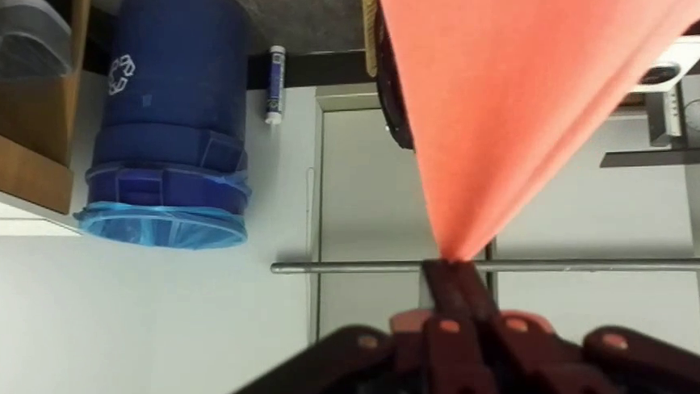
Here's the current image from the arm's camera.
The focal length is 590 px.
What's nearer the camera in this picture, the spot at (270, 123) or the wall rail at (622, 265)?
the wall rail at (622, 265)

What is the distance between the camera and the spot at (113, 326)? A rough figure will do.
2.3 meters

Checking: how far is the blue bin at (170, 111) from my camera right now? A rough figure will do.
2.1 meters

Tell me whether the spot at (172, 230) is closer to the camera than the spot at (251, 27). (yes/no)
yes

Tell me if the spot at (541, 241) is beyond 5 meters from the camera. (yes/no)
no

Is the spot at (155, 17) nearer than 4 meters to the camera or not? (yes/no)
yes

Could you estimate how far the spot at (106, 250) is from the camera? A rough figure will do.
2.4 meters

